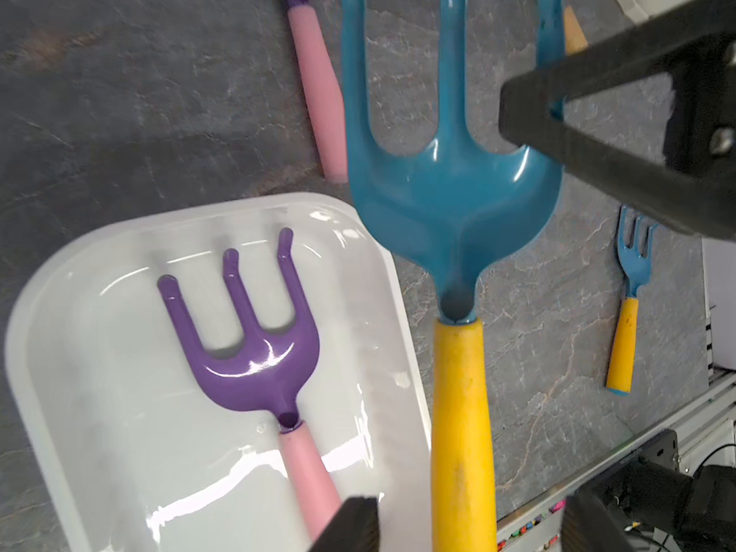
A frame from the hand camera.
point [27, 315] z distance from camera	0.21 m.
distance camera to point [183, 112]	0.27 m.
nearest pick (point [91, 437], point [50, 450])	Point [50, 450].
point [64, 340] camera range	0.25 m.
point [91, 437]–point [50, 450] distance	0.06 m.
viewer distance to point [525, 433]	0.38 m.
